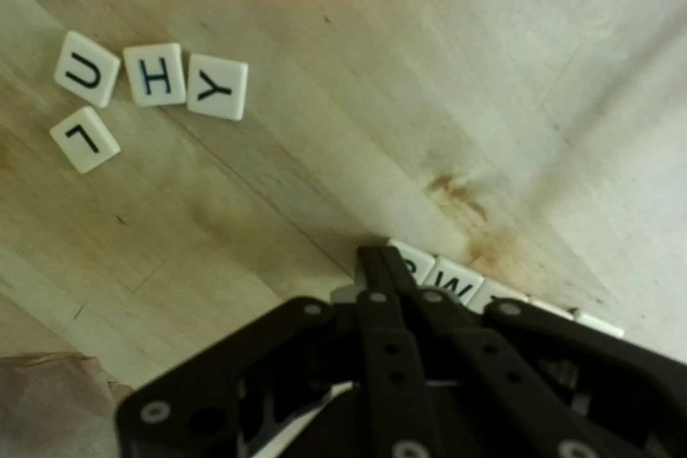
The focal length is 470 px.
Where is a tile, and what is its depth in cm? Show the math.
Pixel: (88, 65)
Endpoints: (60, 55), (114, 84)
Apparent size = sqrt((114 - 60)^2 + (84 - 55)^2) = 61 px
Physical size: about 2.0 cm
Depth = focal length * physical size / apparent size = 470 * 2.0 / 61 = 15.4 cm
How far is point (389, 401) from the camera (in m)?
0.080
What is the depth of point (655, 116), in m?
0.143
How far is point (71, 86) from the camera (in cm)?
15.9
